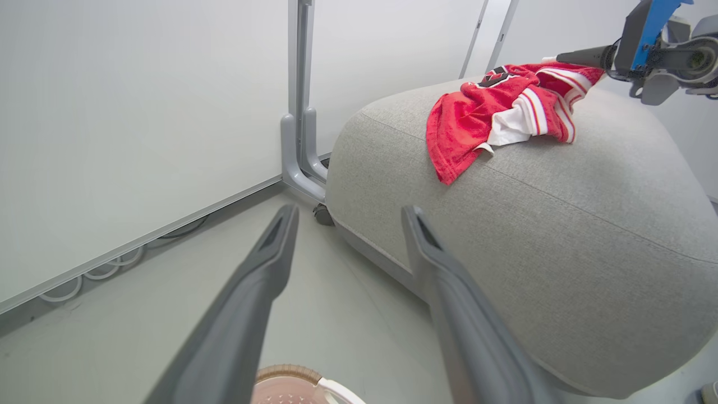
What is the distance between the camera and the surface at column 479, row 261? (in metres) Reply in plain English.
The surface at column 479, row 261 sits 0.371 m from the camera.

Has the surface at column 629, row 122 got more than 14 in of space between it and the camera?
Yes

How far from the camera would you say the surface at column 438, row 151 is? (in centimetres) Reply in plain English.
The surface at column 438, row 151 sits 36.8 cm from the camera.

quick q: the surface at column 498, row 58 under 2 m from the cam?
Yes

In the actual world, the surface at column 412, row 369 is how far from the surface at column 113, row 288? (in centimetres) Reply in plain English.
Measured point to point, the surface at column 412, row 369 and the surface at column 113, row 288 are 57.4 cm apart.

